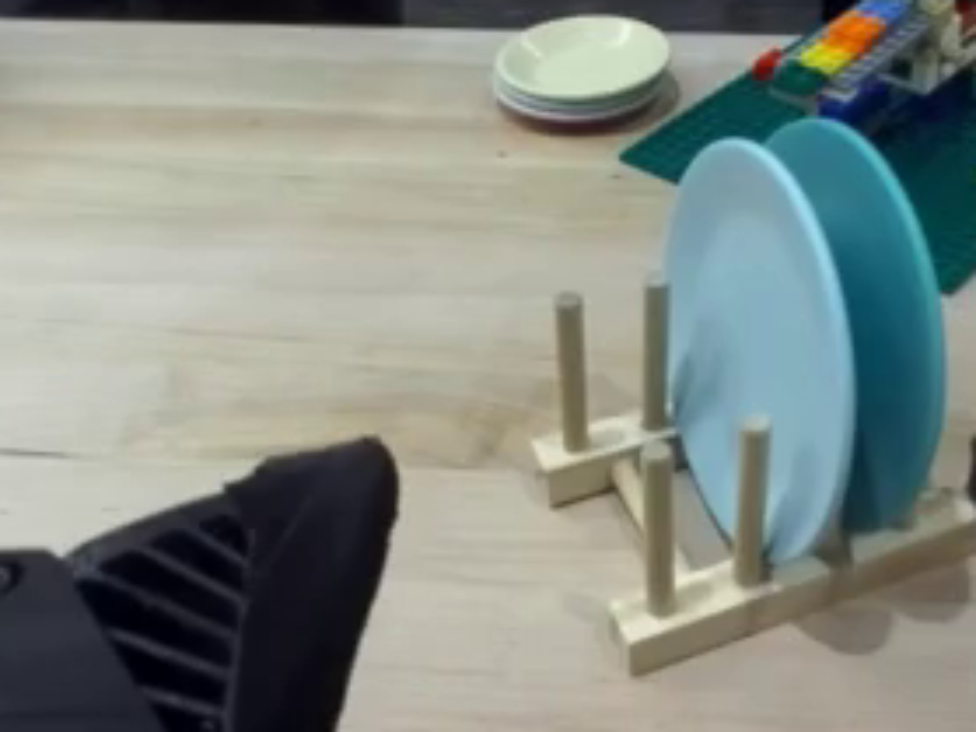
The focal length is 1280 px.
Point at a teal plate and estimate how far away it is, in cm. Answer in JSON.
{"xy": [904, 323], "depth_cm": 30.3}
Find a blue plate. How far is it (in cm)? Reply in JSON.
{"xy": [750, 337], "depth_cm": 34.7}
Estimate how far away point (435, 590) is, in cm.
36.8
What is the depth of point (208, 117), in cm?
58.2
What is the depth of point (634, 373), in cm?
44.2
